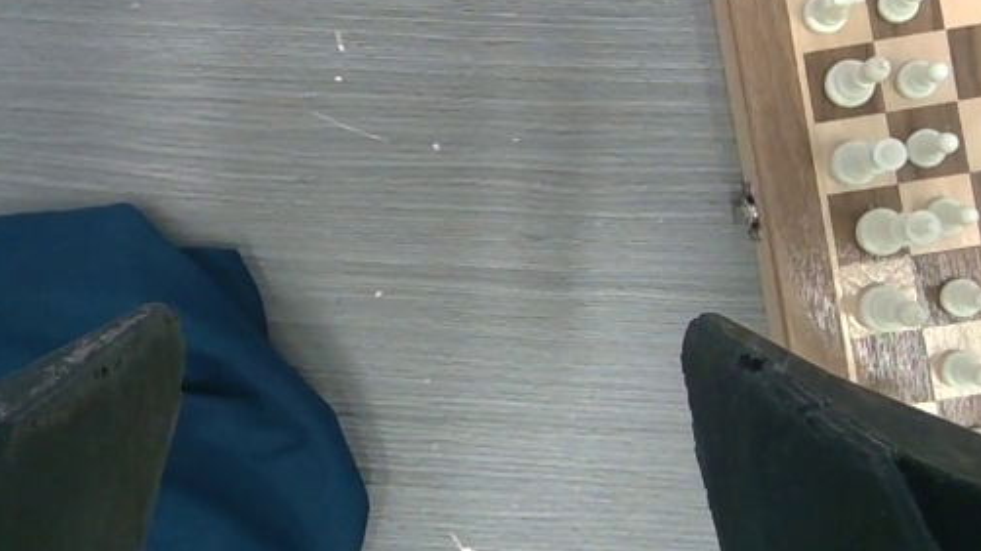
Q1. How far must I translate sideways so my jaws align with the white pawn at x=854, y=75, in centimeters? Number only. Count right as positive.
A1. +16.7

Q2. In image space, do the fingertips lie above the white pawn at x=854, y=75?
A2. no

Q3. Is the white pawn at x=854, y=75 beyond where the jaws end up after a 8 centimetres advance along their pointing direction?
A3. yes

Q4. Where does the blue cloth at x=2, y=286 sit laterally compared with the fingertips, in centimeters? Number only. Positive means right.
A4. -17.6

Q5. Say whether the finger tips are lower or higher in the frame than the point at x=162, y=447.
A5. higher

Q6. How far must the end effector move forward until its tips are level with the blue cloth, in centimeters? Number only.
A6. 11.8

